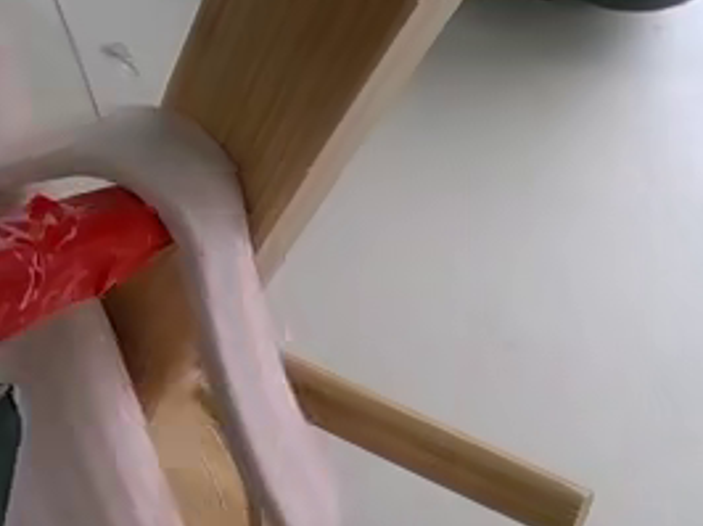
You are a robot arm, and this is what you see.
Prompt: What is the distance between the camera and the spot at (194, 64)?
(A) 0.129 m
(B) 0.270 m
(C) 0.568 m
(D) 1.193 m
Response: A

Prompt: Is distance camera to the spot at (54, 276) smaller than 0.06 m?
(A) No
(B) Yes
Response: A

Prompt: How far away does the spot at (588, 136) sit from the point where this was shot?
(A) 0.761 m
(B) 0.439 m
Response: B

